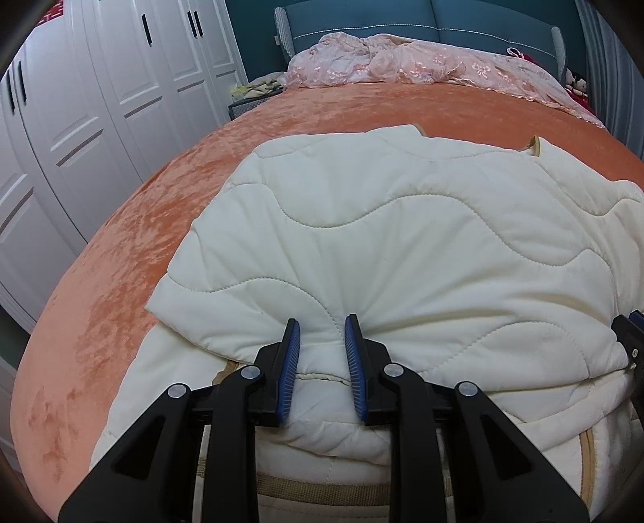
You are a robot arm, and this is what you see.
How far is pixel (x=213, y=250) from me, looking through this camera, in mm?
Close to 129 mm.
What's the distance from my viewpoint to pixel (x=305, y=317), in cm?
It's 11 cm away.
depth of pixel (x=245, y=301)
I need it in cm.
12 cm from the camera.
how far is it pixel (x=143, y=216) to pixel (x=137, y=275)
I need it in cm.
It comes to 14 cm.
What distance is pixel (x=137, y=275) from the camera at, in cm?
It's roughly 19 cm from the lens.
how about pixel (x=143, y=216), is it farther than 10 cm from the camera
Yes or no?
yes
